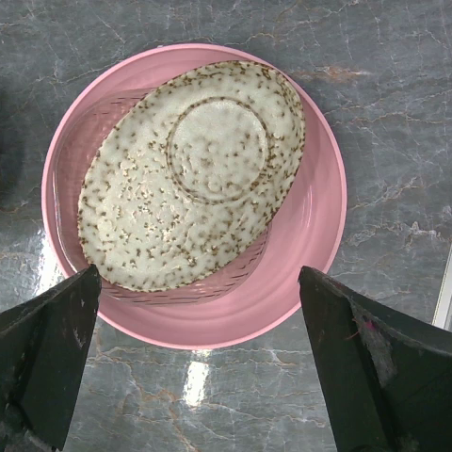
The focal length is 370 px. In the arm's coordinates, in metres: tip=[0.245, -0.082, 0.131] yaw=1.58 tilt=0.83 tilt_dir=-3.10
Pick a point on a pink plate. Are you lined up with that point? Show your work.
Pink plate: at (306, 228)
Where the gripper would land if lowered vertically: (204, 253)
Error right in the image: about 0.072 m
Error up in the image: about 0.016 m
Image right, in the arm's axes = (cos(yaw), sin(yaw)) = (cos(1.58), sin(1.58)) = (-0.009, 1.000)
Image up, in the arm's axes = (-sin(yaw), cos(yaw)) = (-1.000, -0.009)
Move = error right * image right + error up * image up = 0.072 * (-0.009, 1.000) + 0.016 * (-1.000, -0.009) = (-0.017, 0.072) m
Target = tip + move = (0.245, -0.082) + (-0.017, 0.072) = (0.228, -0.010) m
Length of the move = sqrt((-0.017)^2 + 0.072^2) = 0.074 m
Lined up (within 0.02 m)? 0.074 >= 0.02, so no
